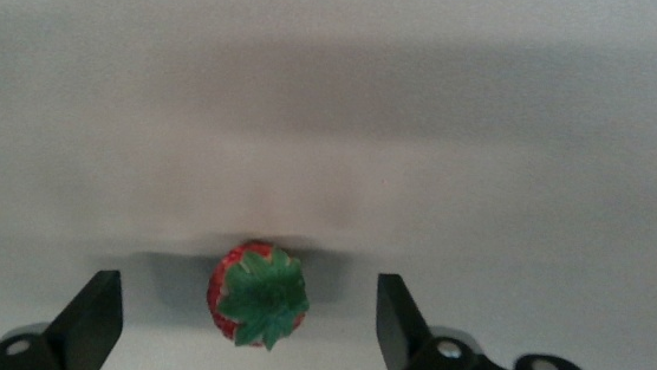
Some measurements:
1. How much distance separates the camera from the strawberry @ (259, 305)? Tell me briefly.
Roughly 137 mm.
